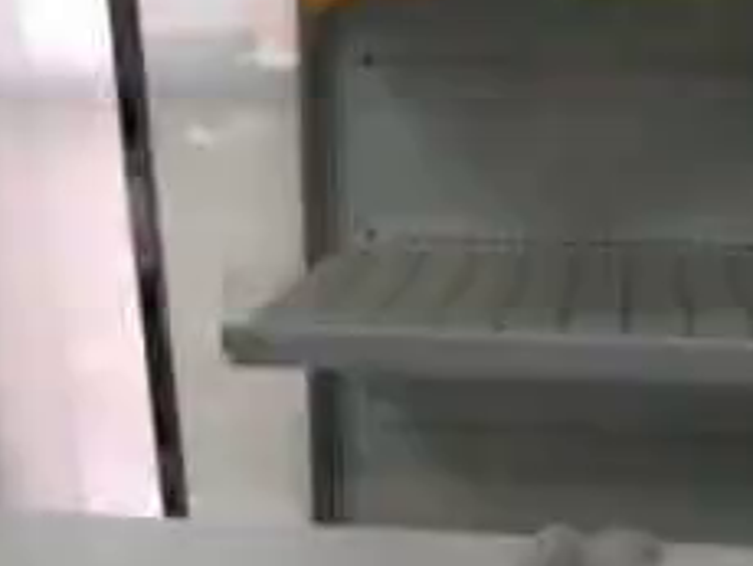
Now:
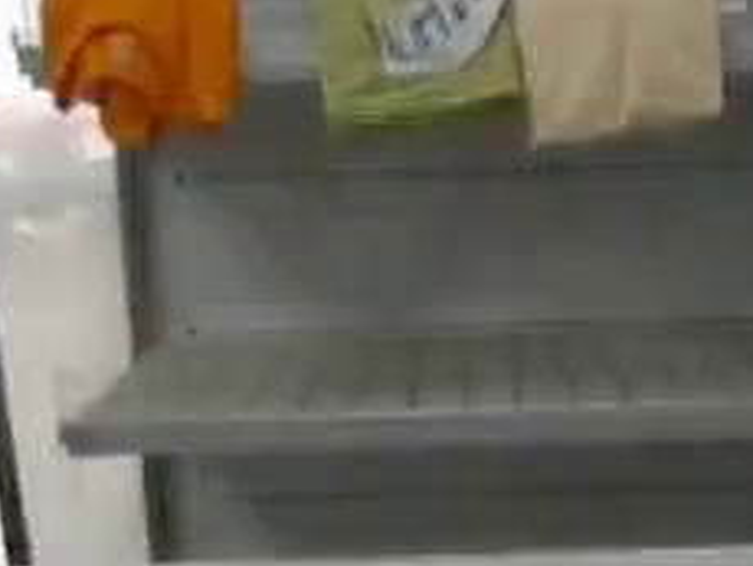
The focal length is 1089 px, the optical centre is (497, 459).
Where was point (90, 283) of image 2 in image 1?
[264, 175]
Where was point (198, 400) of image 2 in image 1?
[378, 312]
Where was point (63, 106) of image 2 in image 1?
out of view
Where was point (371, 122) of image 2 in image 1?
out of view
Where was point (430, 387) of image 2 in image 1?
[648, 313]
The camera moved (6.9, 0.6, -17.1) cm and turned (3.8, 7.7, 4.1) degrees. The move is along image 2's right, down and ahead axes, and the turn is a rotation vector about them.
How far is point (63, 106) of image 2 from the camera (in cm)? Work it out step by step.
In image 1: out of view, so can't triangulate
Depth ~ 103.2 cm
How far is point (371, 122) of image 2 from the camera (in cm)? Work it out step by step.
In image 1: out of view, so can't triangulate
Depth ~ 102.1 cm
